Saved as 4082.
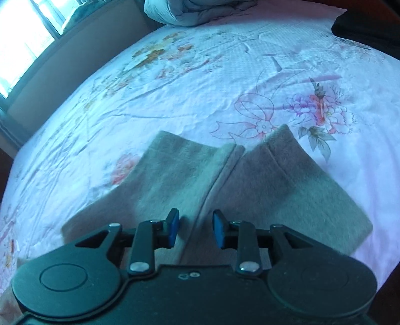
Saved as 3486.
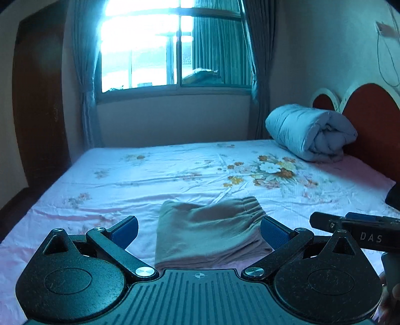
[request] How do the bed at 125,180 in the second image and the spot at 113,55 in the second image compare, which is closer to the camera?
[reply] the bed at 125,180 in the second image
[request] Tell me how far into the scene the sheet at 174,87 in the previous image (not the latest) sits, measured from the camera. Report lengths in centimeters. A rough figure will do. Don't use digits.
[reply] thirty-five centimetres
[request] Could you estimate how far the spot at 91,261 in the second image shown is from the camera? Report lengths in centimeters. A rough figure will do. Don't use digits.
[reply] six centimetres
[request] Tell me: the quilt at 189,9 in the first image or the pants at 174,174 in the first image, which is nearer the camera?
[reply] the pants
